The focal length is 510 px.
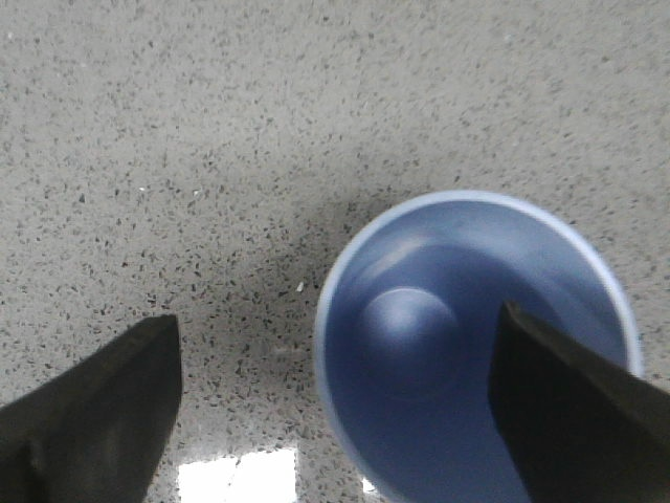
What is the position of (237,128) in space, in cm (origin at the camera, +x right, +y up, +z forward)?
(-4.7, 4.8, 24.6)

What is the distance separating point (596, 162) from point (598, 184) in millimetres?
11

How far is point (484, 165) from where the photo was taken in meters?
0.243

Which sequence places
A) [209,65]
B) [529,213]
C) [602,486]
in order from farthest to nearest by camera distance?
[209,65] → [529,213] → [602,486]

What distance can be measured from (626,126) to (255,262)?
0.617 ft

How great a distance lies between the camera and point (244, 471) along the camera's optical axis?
0.213 meters

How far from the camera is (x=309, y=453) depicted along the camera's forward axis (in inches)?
8.47

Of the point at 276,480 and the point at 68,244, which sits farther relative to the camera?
the point at 68,244

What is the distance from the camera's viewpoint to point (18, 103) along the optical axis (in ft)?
0.812

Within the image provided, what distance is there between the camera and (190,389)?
0.220m

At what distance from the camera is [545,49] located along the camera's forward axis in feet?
0.844

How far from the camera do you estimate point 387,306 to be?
0.750 feet

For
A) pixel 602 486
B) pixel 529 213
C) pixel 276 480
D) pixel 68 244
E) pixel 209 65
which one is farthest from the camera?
pixel 209 65

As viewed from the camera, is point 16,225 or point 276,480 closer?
point 276,480

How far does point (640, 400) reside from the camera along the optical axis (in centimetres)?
7.3

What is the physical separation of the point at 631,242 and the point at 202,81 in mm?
215

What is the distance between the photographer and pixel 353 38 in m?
0.258

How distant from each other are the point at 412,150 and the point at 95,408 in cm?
19.4

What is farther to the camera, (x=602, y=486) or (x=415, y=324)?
(x=415, y=324)

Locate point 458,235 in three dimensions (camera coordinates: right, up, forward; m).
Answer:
(0.038, -0.002, 0.161)

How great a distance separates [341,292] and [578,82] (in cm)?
18.5

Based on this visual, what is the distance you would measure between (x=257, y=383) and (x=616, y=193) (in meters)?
0.185

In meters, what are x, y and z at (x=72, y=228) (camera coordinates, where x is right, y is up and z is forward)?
(-0.119, 0.000, 0.234)
